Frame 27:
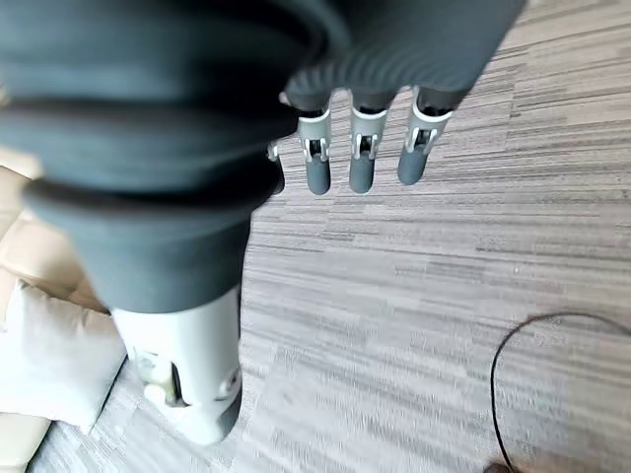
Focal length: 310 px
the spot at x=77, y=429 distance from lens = 41.9 inches
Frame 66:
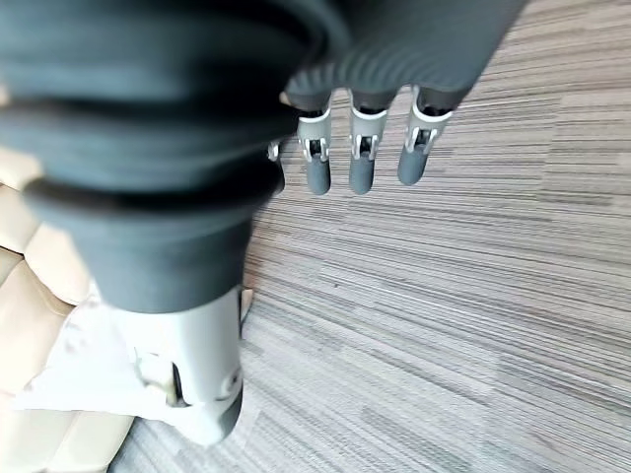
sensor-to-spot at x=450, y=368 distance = 22.6 inches
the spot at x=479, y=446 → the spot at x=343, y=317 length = 13.3 inches
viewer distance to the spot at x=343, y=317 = 28.9 inches
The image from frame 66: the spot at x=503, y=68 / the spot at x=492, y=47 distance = 38.2 inches
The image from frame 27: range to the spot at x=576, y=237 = 22.5 inches
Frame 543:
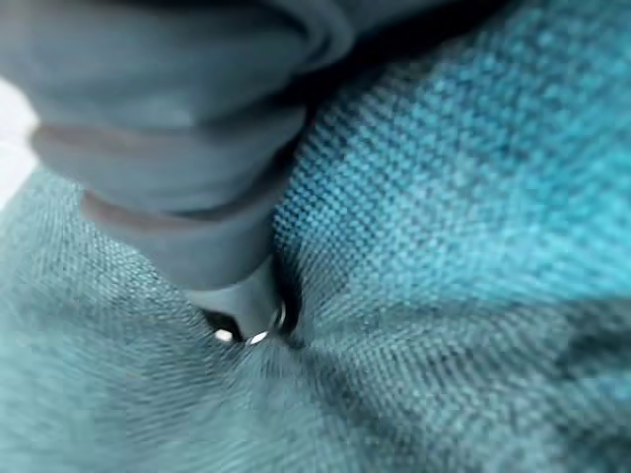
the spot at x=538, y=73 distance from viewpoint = 1.8 inches
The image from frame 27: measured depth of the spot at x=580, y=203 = 23.3 inches
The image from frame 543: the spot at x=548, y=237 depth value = 2.0 inches
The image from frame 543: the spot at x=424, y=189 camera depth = 2.4 inches
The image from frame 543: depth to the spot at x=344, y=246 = 2.9 inches
